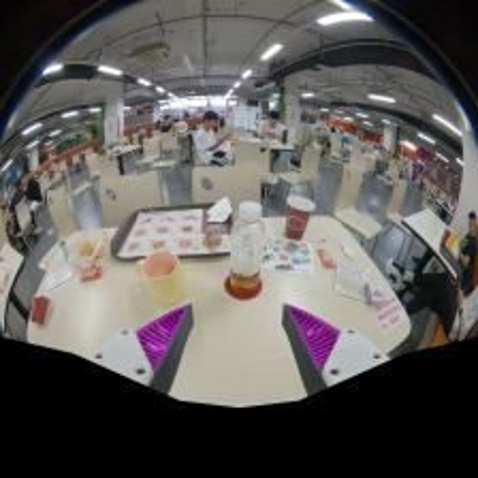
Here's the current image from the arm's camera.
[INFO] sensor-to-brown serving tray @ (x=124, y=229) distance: 58 cm
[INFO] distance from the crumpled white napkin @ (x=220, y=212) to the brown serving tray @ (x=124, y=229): 36 cm
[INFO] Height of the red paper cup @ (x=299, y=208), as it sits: 12 cm
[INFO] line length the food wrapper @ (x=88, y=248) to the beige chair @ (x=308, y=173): 209 cm
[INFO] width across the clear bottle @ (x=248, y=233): 6 cm
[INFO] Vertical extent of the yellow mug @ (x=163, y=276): 9 cm
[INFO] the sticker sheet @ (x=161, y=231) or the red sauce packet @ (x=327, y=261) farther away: The sticker sheet
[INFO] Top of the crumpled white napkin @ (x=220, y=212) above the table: 4 cm
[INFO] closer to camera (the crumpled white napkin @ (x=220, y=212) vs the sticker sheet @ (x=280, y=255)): The sticker sheet
